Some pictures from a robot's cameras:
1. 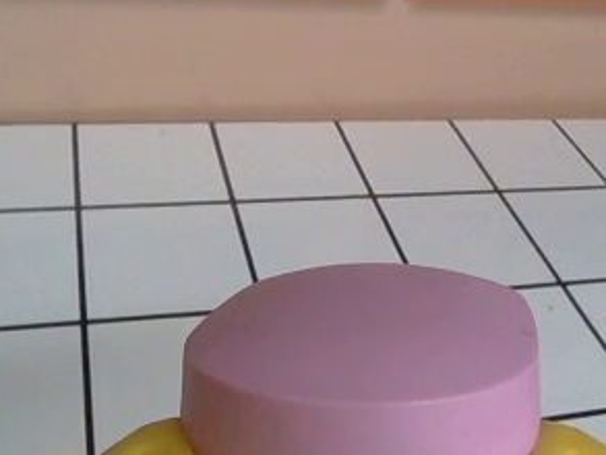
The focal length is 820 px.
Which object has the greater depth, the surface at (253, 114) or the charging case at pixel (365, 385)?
surface at (253, 114)
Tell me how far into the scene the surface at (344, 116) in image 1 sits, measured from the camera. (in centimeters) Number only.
66.0
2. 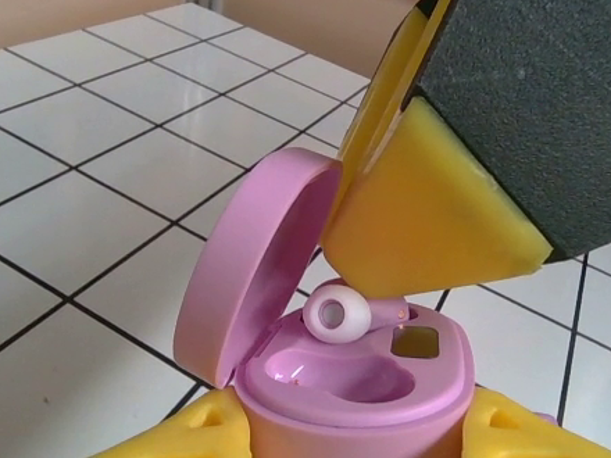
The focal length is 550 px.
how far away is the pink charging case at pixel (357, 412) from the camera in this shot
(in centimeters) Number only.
7.5
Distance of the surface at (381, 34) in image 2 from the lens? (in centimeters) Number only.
73.4
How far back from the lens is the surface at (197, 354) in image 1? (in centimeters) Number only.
8.6
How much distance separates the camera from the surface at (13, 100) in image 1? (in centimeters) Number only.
58.1
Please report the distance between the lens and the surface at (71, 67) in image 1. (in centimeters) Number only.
57.6
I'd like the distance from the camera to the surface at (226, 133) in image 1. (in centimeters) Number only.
61.5
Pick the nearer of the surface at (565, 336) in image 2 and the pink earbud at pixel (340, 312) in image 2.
pink earbud at pixel (340, 312) in image 2
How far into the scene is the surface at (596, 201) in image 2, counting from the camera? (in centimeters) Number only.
8.1
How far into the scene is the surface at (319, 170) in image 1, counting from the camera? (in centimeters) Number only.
59.3
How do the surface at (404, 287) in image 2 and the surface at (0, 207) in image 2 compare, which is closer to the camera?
surface at (404, 287) in image 2
